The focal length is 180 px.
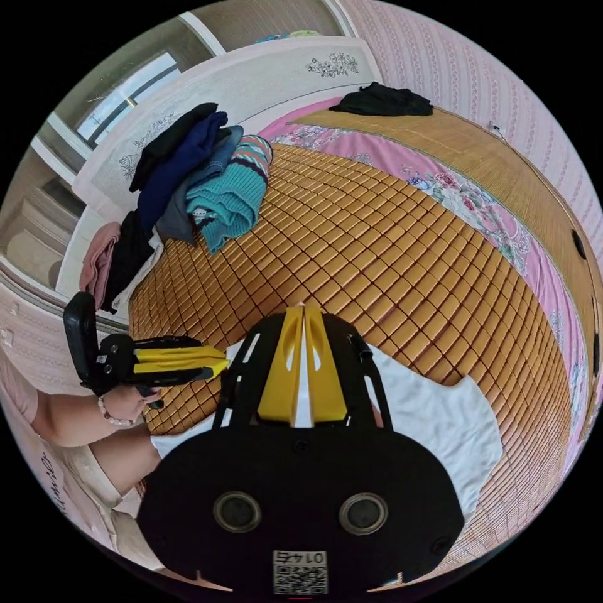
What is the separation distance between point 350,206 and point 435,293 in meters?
0.21

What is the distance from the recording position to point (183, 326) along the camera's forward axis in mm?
314

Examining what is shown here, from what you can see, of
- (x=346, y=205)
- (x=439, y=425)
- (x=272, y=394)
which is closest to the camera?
(x=272, y=394)

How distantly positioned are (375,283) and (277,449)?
0.24m

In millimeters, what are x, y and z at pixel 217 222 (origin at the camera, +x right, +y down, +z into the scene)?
(-198, -196, 355)

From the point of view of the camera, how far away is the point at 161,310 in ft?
1.18

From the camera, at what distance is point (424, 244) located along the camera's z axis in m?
0.23

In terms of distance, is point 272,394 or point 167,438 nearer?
point 272,394

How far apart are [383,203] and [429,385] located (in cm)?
30.9

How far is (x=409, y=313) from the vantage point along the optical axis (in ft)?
0.69

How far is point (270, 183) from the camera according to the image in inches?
15.23

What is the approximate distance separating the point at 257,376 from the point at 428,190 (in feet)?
1.42

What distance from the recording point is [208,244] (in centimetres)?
34.4

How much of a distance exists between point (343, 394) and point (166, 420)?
0.43 meters

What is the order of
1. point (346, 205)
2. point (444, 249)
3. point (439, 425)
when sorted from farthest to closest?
point (346, 205), point (444, 249), point (439, 425)

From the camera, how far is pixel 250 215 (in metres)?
0.31

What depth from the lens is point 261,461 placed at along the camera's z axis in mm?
38

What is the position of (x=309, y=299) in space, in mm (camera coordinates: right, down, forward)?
(11, -9, 255)

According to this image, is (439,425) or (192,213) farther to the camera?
(192,213)

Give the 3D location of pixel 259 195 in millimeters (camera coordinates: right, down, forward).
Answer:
(-88, -225, 312)

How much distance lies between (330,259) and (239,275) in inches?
6.42

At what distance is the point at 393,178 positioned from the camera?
288mm

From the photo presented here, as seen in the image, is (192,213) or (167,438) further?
(192,213)
